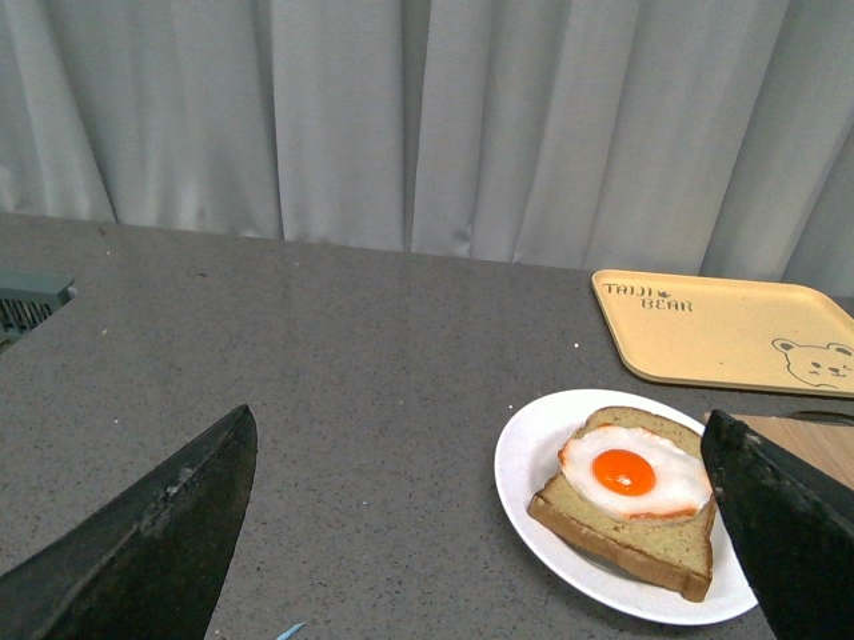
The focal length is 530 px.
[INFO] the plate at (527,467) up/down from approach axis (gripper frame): down 23 cm
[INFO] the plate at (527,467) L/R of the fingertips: right
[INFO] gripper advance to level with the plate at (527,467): 22 cm
